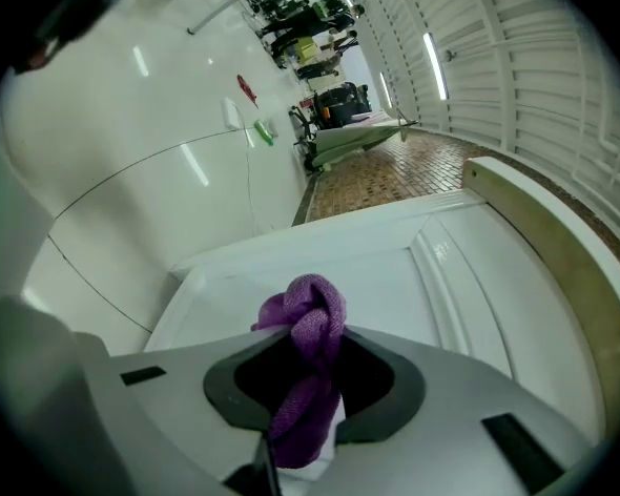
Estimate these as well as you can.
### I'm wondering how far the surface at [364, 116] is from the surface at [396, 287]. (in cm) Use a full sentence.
As the crow flies, the surface at [396, 287] to the surface at [364, 116] is 287.1 cm.

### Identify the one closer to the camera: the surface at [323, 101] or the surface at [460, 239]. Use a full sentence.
Weighing the surface at [323, 101] against the surface at [460, 239] for camera distance, the nearer is the surface at [460, 239].

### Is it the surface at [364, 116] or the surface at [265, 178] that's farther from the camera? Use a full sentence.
Looking at the surface at [364, 116] and the surface at [265, 178], the one further back is the surface at [364, 116].

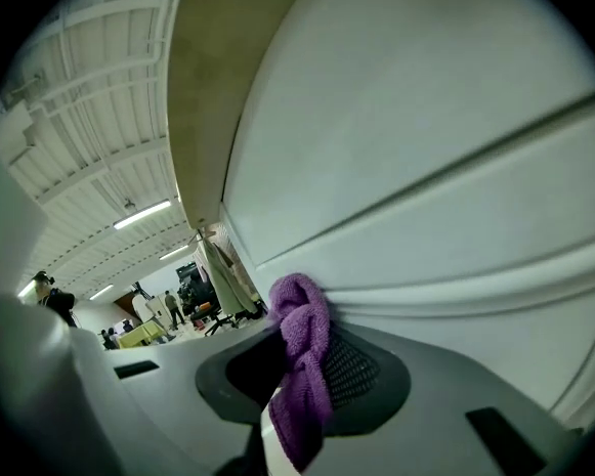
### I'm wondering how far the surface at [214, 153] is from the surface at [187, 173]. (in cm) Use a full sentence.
As the crow flies, the surface at [187, 173] to the surface at [214, 153] is 2.7 cm.

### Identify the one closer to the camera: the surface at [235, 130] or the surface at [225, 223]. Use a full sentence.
Weighing the surface at [235, 130] against the surface at [225, 223] for camera distance, the nearer is the surface at [235, 130].

